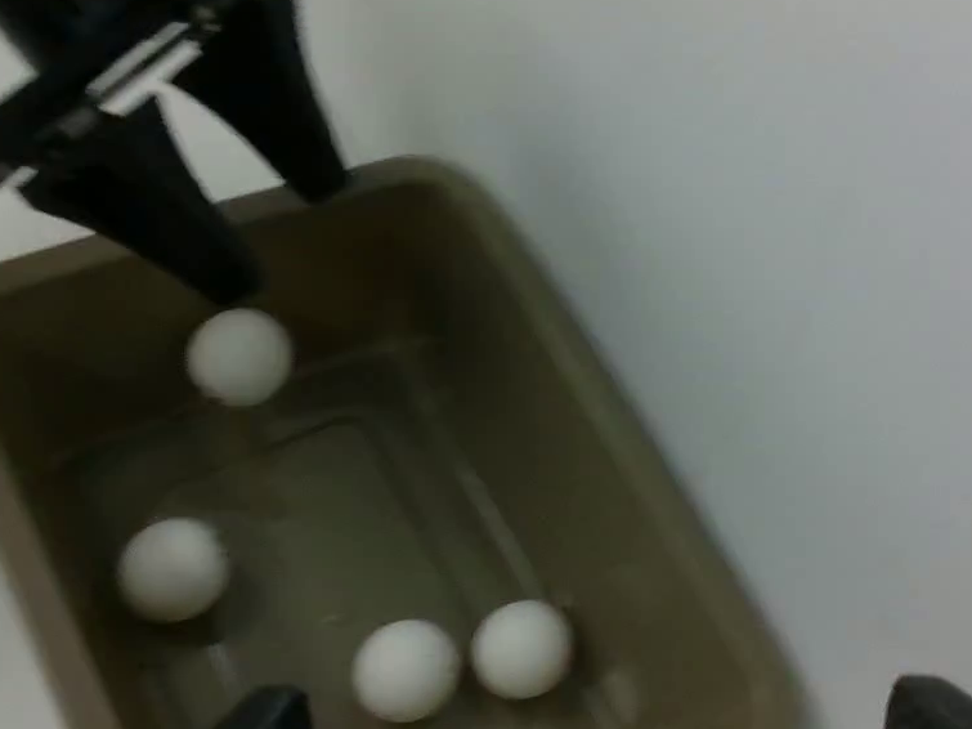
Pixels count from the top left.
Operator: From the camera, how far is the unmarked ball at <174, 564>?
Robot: 46.6 cm.
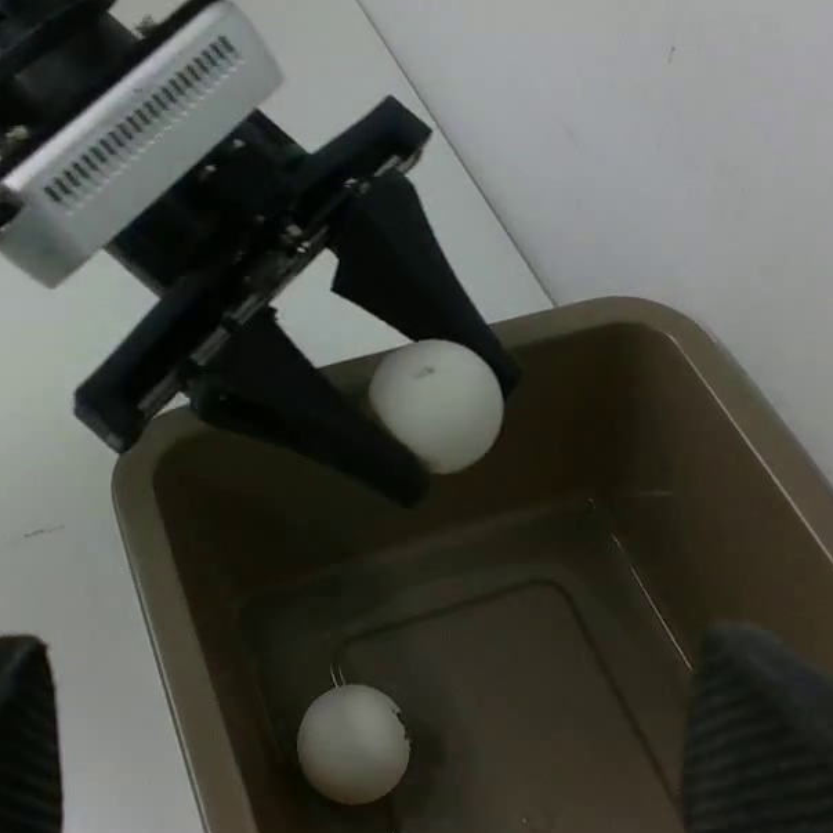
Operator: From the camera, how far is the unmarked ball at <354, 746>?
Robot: 43.7 cm.
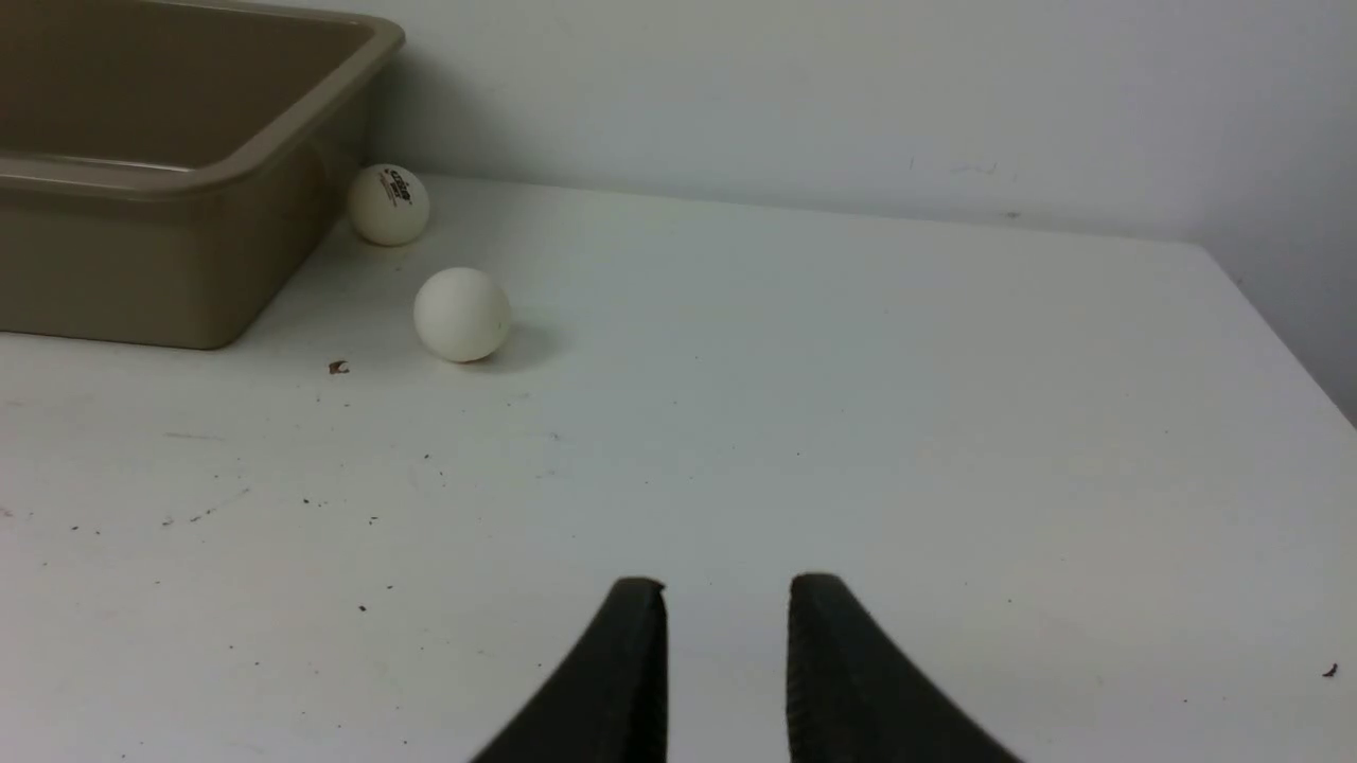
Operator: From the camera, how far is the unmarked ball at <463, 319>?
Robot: 40.8 cm.
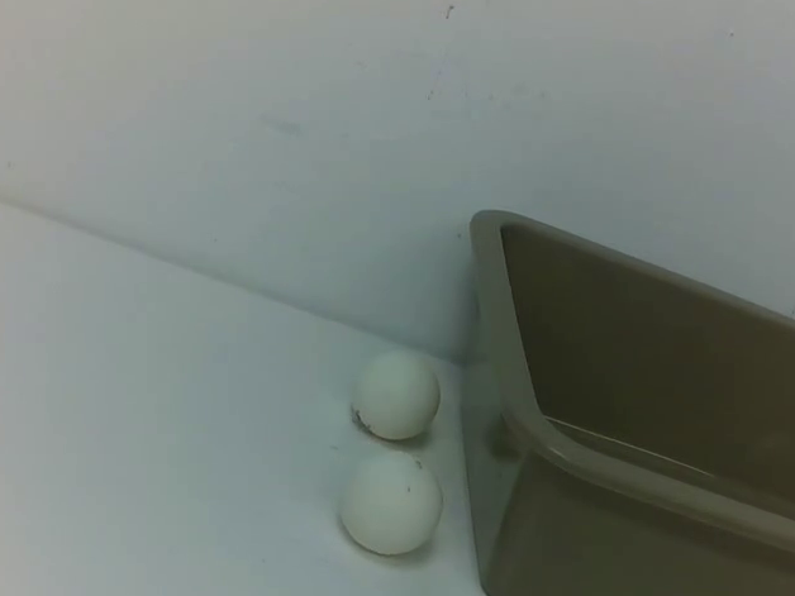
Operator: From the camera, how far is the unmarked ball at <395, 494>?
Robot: 43.8 cm.
